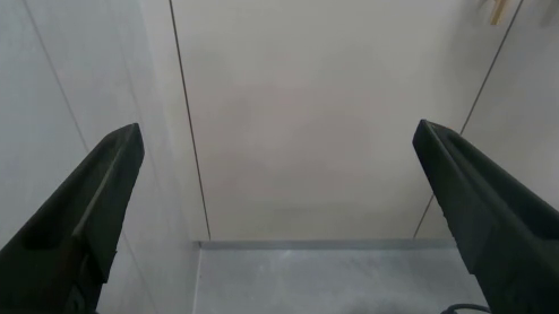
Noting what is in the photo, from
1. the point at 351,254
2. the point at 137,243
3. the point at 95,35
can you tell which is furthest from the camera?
the point at 351,254

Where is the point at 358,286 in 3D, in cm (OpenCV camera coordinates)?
(16.5, 27.6, 79.6)

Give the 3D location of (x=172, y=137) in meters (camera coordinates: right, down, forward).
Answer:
(-0.162, -0.029, 0.541)

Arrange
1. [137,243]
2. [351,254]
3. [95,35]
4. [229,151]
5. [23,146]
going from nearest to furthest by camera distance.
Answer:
1. [23,146]
2. [95,35]
3. [137,243]
4. [229,151]
5. [351,254]

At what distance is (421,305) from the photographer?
2.557 ft

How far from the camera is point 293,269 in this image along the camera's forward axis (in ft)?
2.655

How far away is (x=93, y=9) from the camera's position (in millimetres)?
298

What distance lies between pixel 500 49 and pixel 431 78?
0.278 feet

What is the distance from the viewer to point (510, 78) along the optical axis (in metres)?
0.503

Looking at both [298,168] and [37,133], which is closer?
[37,133]

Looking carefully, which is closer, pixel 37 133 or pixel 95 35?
pixel 37 133

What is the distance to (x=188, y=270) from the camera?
2.231ft

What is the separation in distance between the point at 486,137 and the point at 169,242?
0.503 m

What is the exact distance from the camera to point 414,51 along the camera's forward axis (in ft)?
1.543

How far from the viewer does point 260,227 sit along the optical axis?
0.713 metres

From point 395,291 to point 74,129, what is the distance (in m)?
0.728

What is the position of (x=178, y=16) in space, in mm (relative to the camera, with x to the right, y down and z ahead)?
(-120, -166, 422)

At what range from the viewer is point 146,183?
1.452 feet

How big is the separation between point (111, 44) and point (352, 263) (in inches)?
27.07

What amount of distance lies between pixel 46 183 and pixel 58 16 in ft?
0.389

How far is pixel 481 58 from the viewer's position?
0.481 m

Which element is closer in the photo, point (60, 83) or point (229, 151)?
point (60, 83)

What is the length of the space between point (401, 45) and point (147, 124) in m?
0.330
